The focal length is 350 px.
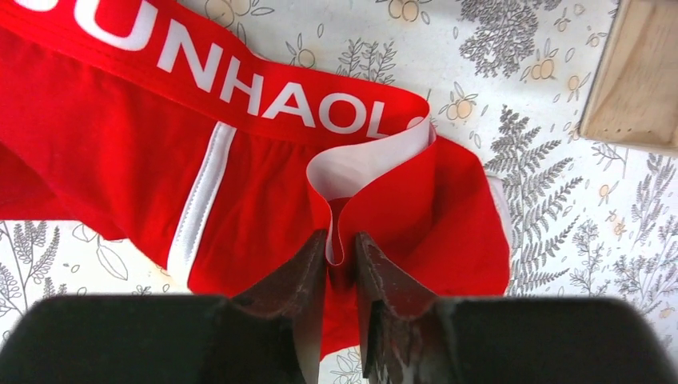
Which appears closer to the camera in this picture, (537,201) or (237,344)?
(237,344)

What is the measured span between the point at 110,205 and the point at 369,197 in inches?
4.06

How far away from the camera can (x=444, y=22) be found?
7.11 inches

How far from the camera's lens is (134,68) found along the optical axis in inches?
4.54

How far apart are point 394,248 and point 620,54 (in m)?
0.183

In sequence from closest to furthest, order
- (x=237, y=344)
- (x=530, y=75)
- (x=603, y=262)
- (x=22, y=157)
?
1. (x=237, y=344)
2. (x=22, y=157)
3. (x=530, y=75)
4. (x=603, y=262)

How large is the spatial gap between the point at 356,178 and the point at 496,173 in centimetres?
10.9

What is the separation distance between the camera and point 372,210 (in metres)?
0.149

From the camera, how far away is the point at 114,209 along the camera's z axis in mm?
135

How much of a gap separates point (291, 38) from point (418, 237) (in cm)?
11.4

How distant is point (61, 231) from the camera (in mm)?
156

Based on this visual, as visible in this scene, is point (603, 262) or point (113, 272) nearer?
point (113, 272)

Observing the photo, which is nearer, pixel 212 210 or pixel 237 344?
pixel 237 344

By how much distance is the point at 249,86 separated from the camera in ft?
0.497

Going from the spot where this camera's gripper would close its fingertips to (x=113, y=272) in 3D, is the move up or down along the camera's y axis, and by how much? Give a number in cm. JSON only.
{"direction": "down", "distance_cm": 2.0}

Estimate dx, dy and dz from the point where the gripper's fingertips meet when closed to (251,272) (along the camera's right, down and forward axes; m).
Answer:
(-0.040, 0.017, 0.006)

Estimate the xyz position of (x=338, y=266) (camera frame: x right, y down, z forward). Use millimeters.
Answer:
(-1, 27, 133)

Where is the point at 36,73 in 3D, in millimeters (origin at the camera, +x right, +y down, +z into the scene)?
(-108, -43, 121)

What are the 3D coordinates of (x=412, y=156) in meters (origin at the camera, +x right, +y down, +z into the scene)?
(0.033, -0.019, 0.161)

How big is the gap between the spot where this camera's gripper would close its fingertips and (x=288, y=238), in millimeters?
28

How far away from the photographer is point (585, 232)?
25.8cm

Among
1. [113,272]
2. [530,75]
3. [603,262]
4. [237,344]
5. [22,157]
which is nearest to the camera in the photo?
[237,344]

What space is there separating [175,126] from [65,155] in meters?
0.040

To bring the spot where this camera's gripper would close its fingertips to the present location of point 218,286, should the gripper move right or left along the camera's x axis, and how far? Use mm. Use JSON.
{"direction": "left", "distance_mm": 53}

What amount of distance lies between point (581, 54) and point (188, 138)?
0.759 ft

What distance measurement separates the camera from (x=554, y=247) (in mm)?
252

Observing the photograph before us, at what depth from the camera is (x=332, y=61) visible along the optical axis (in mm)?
170
